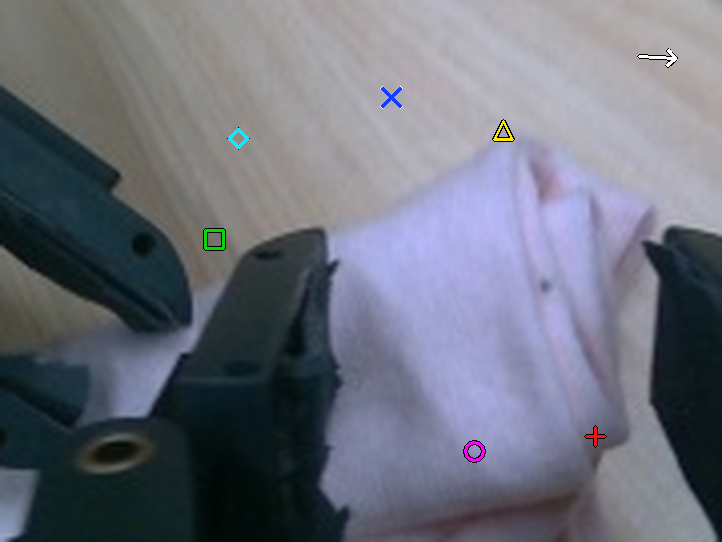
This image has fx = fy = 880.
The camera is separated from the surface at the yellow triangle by sixteen centimetres.
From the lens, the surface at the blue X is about seventeen centimetres away.
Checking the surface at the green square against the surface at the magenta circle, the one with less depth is the surface at the magenta circle.
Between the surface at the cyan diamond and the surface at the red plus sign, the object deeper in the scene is the surface at the cyan diamond.
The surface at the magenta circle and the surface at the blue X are eight centimetres apart.
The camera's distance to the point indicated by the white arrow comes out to sixteen centimetres.
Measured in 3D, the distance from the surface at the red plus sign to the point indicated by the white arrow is ten centimetres.
